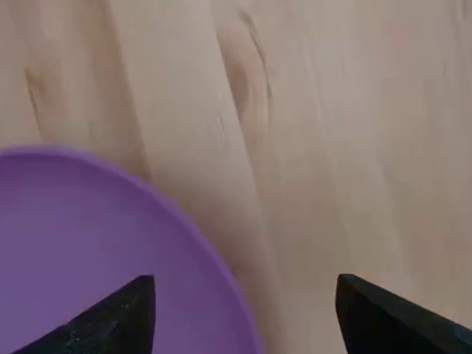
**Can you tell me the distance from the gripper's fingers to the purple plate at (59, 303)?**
0.120 meters

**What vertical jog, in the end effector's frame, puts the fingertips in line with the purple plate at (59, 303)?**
down 0.048 meters

